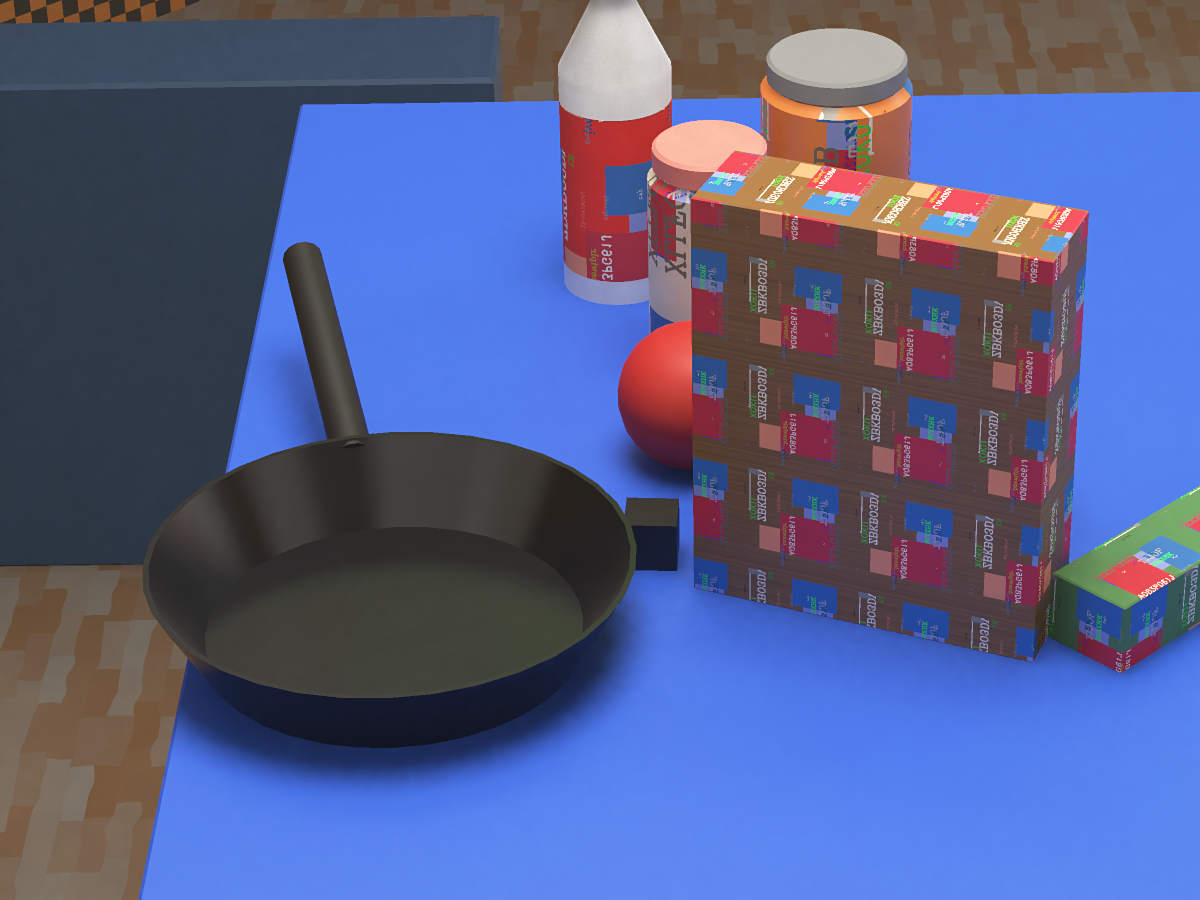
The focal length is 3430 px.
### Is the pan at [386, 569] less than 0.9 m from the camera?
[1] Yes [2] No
2

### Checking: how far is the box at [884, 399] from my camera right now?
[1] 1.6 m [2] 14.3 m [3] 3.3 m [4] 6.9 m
1

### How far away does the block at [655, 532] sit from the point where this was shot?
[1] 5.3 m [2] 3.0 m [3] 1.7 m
3

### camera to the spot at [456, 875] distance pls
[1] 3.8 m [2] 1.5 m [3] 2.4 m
2

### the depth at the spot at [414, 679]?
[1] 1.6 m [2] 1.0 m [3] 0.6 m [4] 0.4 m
1

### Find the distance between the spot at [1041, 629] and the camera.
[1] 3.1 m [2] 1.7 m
2

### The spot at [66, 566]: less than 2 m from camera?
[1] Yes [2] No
2

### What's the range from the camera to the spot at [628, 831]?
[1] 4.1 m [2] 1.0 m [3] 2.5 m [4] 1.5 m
4

